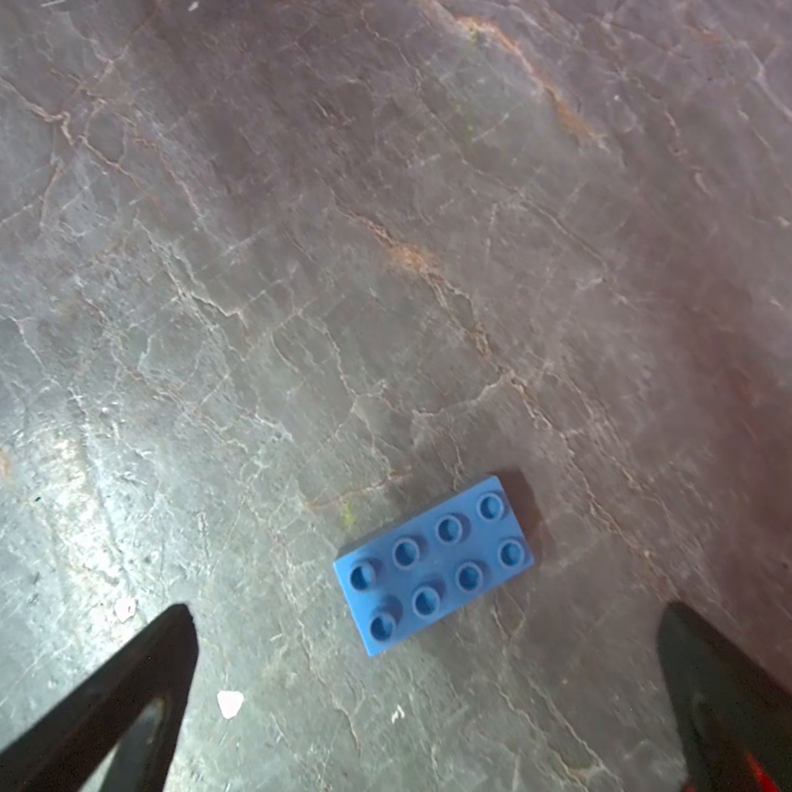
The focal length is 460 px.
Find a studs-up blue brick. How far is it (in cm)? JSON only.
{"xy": [427, 566], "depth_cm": 16.0}
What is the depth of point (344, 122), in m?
0.202
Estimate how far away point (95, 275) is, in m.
0.182
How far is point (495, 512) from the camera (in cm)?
16.4
